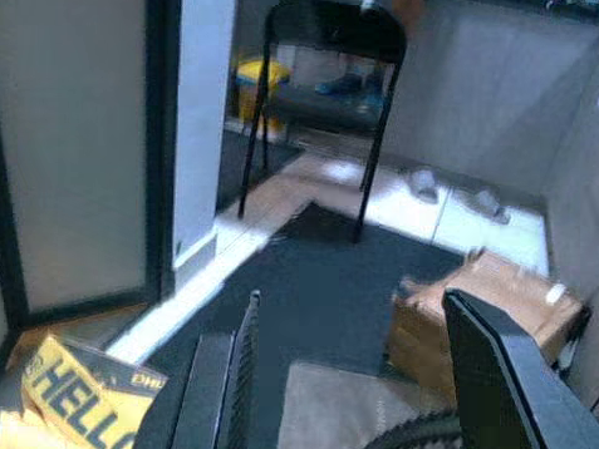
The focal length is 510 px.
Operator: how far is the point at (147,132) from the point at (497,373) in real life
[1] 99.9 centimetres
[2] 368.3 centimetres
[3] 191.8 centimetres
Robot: 1
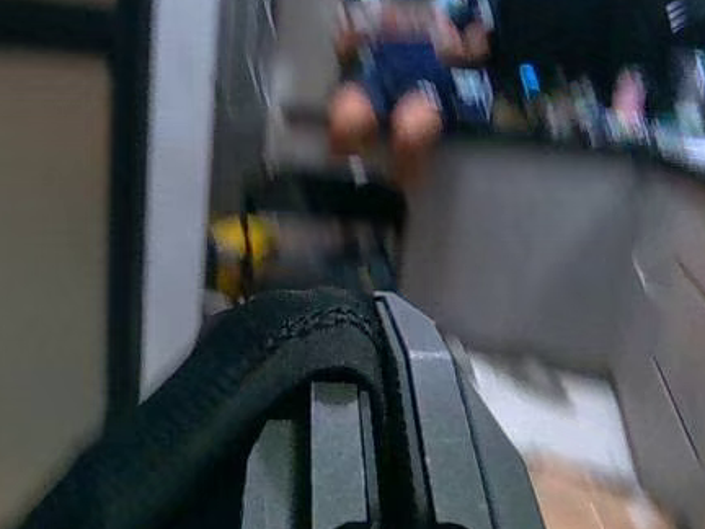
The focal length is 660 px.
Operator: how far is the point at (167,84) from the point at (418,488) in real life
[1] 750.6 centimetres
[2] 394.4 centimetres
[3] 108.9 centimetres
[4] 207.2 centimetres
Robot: 3
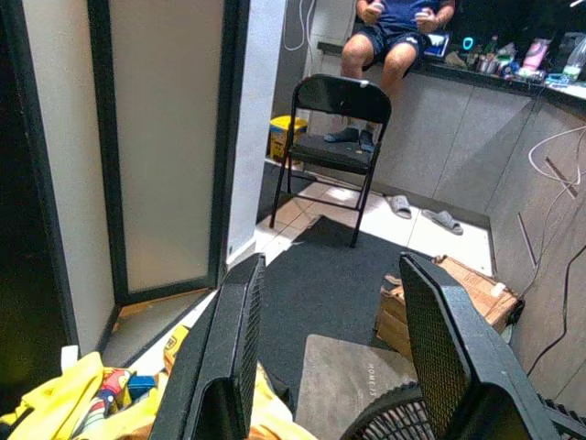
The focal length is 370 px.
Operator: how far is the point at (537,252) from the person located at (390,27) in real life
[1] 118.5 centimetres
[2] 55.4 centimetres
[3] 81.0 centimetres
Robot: 1
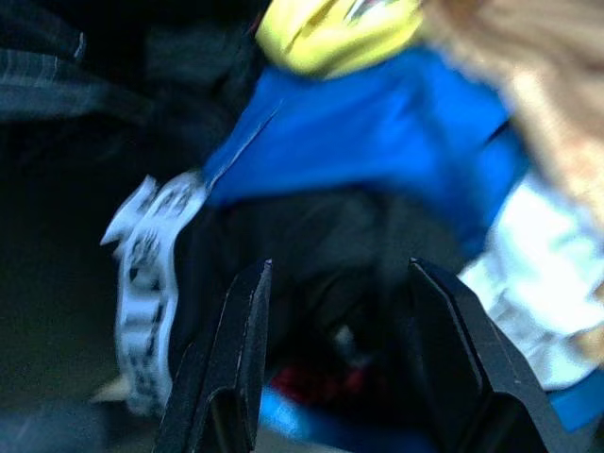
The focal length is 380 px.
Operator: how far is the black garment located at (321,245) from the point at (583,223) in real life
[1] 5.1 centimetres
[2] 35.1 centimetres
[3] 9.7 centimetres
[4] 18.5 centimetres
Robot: 3
